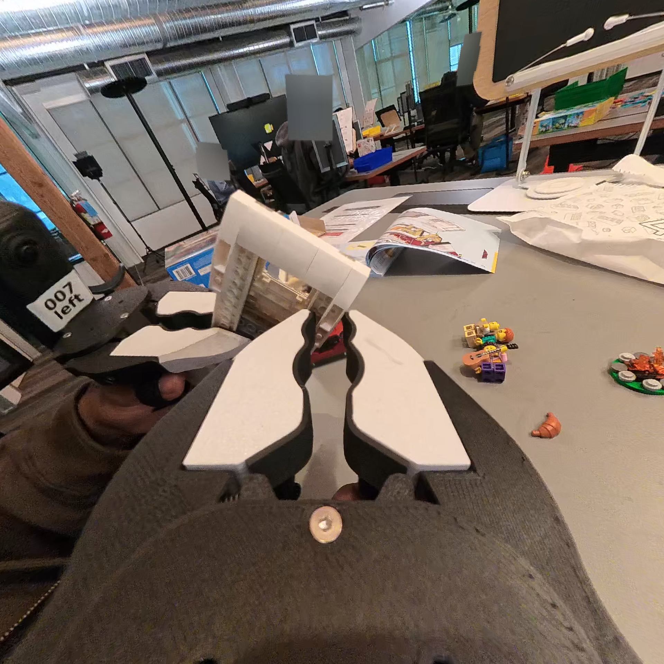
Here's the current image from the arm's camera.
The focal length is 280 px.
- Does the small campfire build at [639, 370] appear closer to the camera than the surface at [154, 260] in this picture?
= Yes
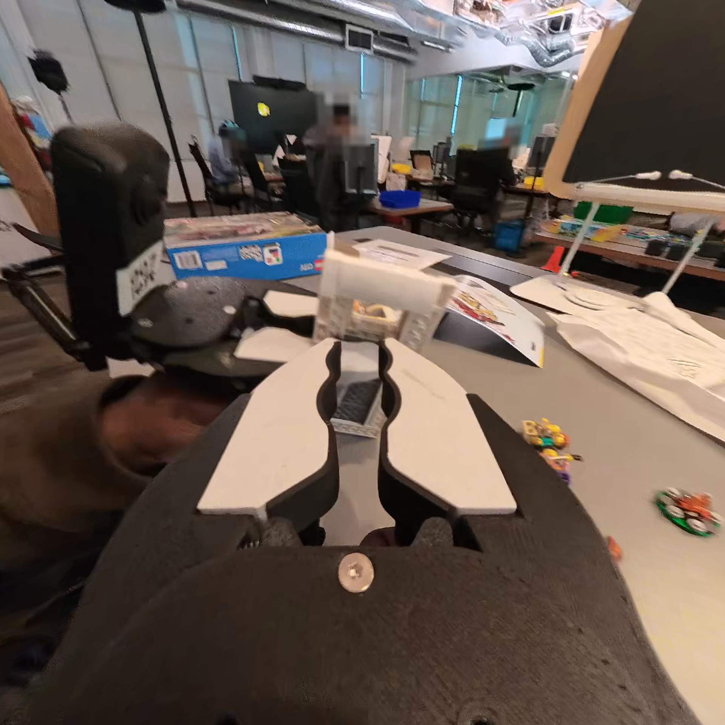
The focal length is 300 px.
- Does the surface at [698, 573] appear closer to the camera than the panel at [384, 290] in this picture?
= No
